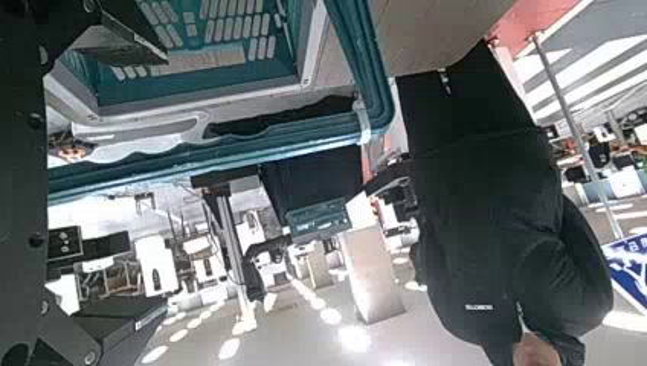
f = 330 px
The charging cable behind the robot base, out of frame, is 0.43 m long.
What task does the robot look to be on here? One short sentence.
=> It seems to be handling or reaching for a teal crate, though the exact step isn't clear.
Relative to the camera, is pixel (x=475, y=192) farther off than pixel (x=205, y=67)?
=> yes
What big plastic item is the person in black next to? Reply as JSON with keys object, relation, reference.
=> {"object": "person in black", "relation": "next to", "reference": "teal crate"}
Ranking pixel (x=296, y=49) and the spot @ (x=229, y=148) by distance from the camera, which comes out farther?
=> pixel (x=296, y=49)
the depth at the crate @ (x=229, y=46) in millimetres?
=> 321mm
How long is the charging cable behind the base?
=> 0.43 m long
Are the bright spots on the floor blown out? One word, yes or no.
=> Yes
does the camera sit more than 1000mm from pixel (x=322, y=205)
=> yes
